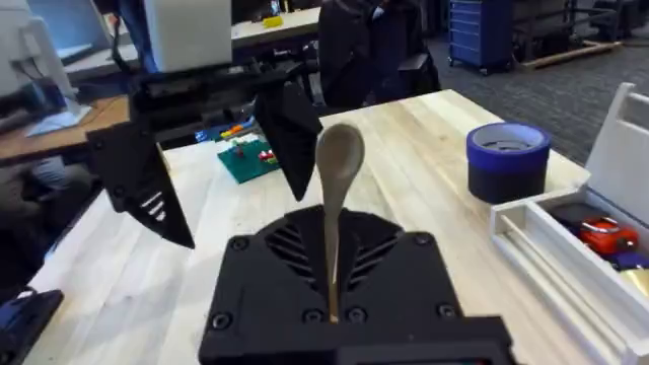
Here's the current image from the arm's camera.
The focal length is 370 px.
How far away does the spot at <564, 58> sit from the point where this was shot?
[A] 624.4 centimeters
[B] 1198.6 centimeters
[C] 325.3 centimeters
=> [C] 325.3 centimeters
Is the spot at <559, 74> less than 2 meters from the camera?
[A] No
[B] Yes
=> [A] No
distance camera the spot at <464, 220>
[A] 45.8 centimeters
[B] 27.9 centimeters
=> [A] 45.8 centimeters
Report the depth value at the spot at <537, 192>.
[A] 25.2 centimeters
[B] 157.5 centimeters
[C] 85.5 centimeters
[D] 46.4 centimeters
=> [D] 46.4 centimeters
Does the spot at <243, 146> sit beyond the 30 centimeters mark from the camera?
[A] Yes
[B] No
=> [A] Yes
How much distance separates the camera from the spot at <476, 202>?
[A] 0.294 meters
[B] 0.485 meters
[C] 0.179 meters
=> [B] 0.485 meters
